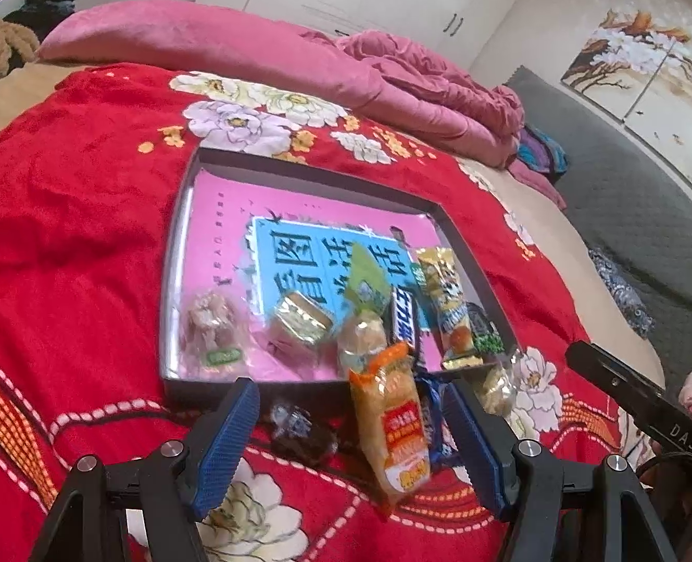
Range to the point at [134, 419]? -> 127 millimetres.
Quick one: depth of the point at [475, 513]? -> 173 millimetres.
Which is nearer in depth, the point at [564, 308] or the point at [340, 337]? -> The point at [340, 337].
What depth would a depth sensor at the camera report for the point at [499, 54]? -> 2008 millimetres.
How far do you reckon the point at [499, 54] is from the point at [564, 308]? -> 2708 millimetres.
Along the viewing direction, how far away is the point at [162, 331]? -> 146 millimetres.
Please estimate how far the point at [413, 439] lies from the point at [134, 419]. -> 154 millimetres.
